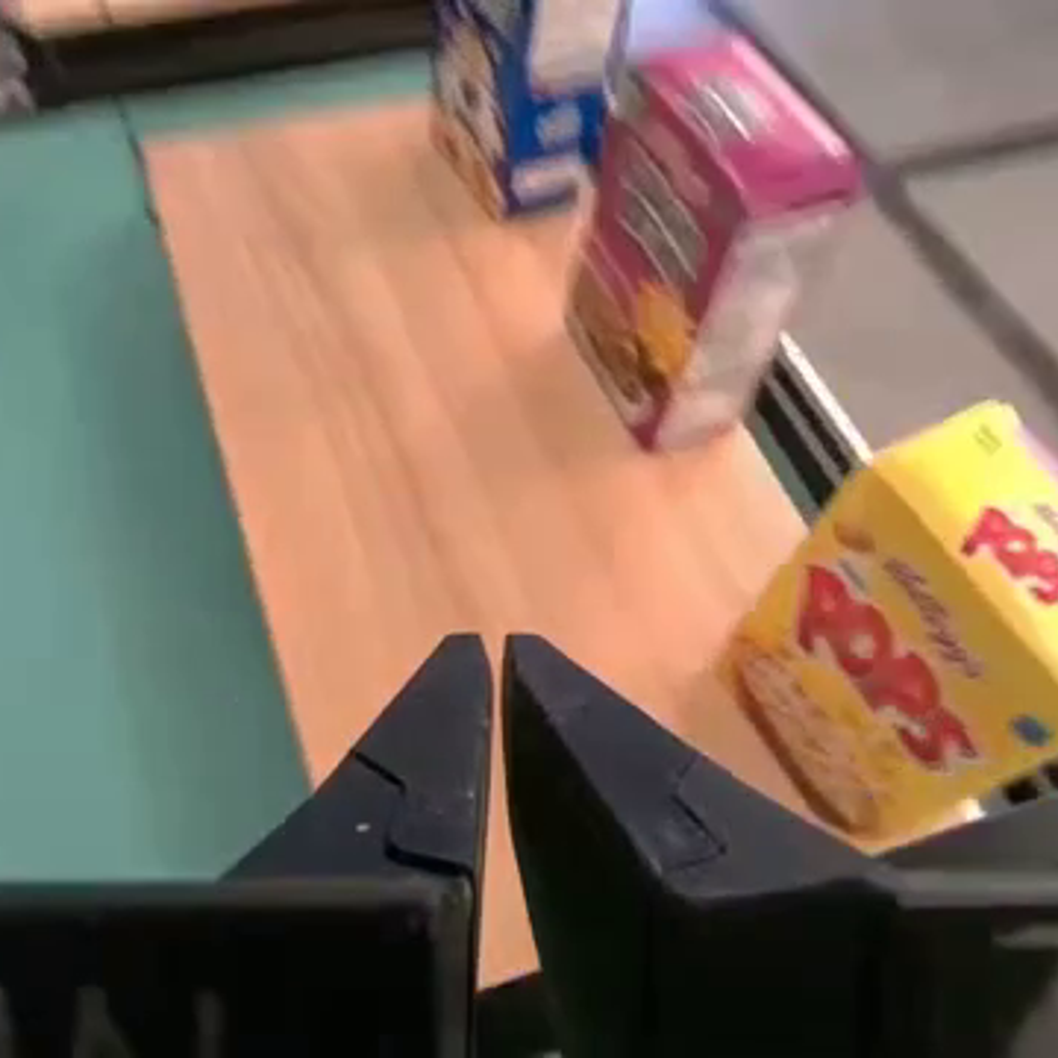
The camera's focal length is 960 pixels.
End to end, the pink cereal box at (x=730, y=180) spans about 124 mm.
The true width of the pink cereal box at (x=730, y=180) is 75 mm.
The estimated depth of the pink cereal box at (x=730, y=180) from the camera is 261 mm.
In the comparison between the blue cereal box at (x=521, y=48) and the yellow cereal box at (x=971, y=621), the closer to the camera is the yellow cereal box.
